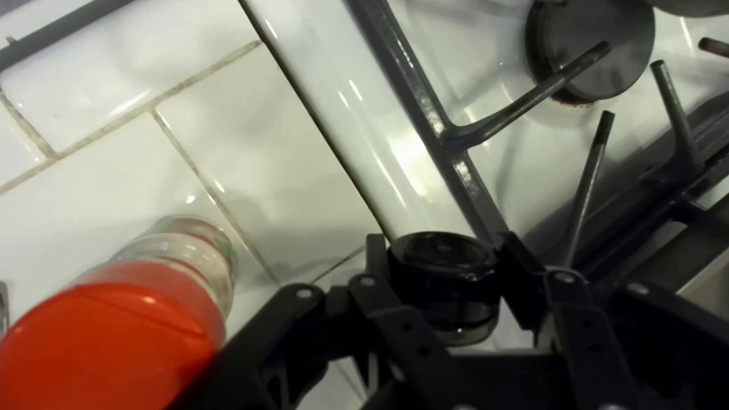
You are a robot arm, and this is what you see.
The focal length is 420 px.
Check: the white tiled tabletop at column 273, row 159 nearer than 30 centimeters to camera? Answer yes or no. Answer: yes
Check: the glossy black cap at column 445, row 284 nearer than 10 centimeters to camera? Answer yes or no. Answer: no
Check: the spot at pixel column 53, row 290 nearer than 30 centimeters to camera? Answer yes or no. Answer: yes
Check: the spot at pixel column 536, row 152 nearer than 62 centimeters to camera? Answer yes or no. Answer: yes
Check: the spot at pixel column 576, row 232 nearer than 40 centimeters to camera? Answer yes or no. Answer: yes
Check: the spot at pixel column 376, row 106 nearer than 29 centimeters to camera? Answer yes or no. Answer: yes
